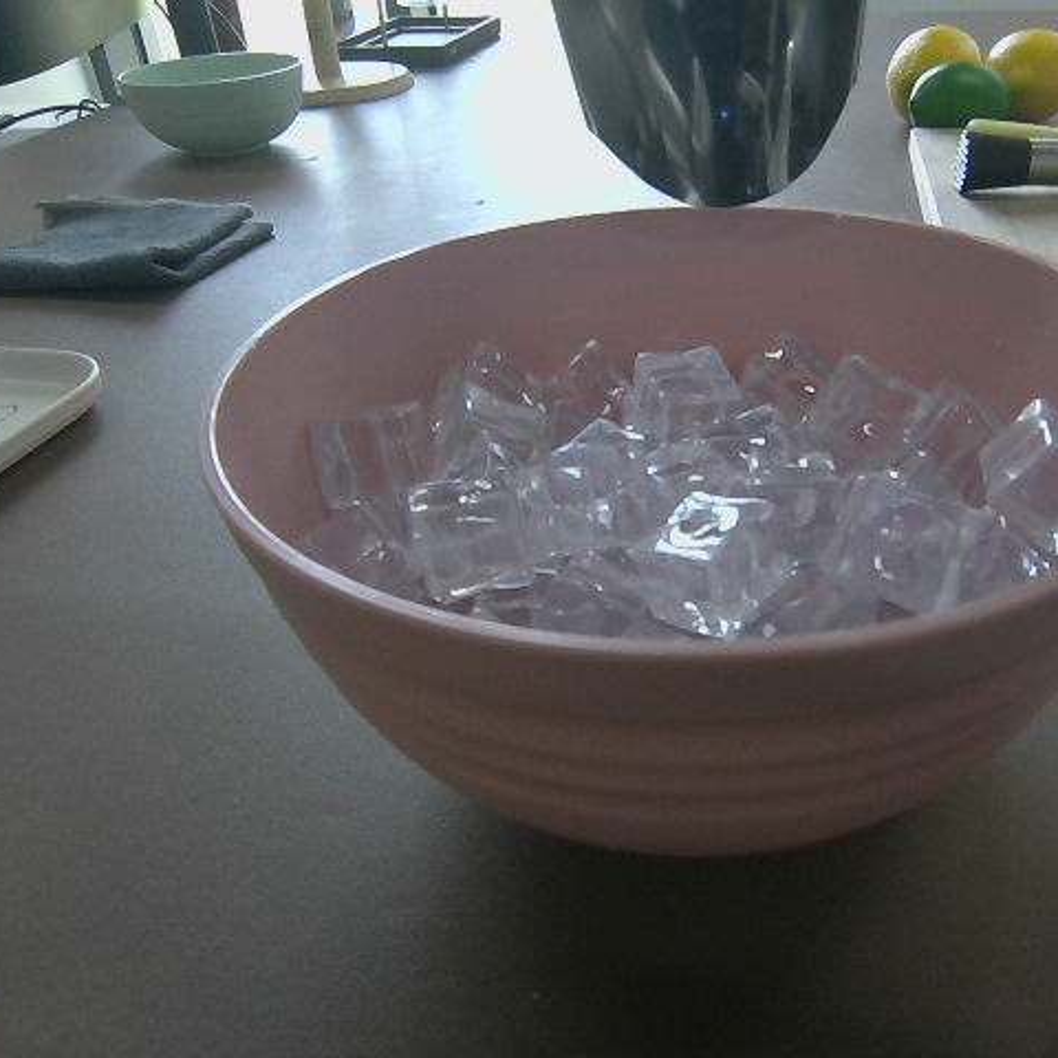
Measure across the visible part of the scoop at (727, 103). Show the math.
Physical size ≈ 6.9 cm
Edge pixels: (580, 103), (845, 103)
Apparent size = 845 - 580 = 265 px
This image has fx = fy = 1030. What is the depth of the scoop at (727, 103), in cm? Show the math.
Depth = focal length * physical size / apparent size = 1030 * 6.9 / 265 = 26.8 cm
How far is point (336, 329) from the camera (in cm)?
25.4
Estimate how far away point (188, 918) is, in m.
0.22
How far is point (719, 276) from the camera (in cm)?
30.3
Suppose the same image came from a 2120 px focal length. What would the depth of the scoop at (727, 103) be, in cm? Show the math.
Depth = focal length * physical size / apparent size = 2120 * 6.9 / 265 = 55.2 cm
